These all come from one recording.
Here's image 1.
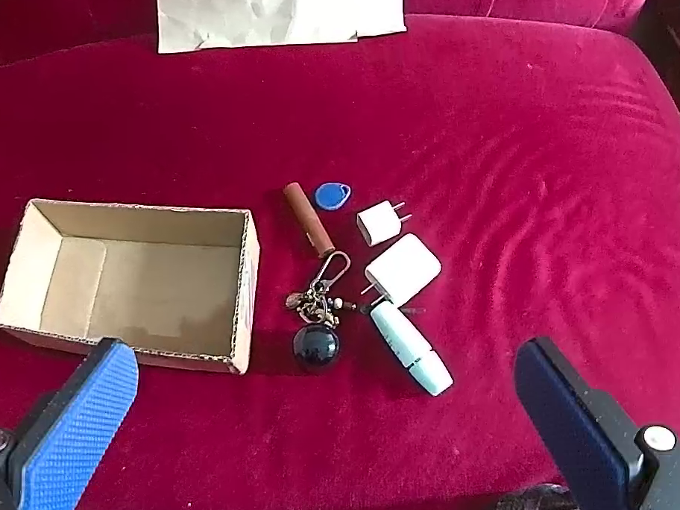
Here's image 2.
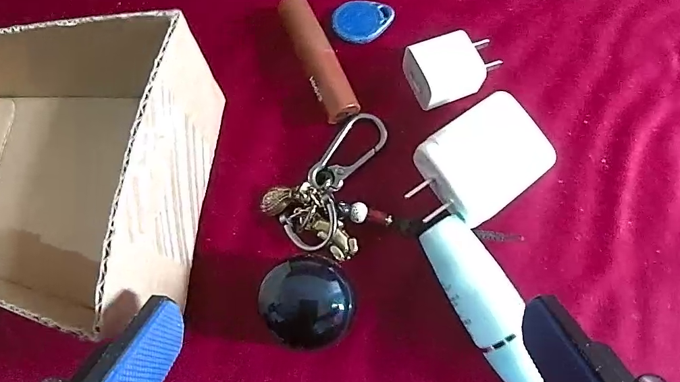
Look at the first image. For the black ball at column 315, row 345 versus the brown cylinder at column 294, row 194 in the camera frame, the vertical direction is down.
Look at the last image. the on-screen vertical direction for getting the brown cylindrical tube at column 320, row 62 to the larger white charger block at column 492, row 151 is down
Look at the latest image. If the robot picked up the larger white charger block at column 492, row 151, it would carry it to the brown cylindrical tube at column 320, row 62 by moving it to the left in the frame.
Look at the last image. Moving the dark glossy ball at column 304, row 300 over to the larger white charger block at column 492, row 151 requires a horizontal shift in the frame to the right.
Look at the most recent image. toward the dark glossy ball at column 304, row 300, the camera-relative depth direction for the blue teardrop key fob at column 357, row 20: closer
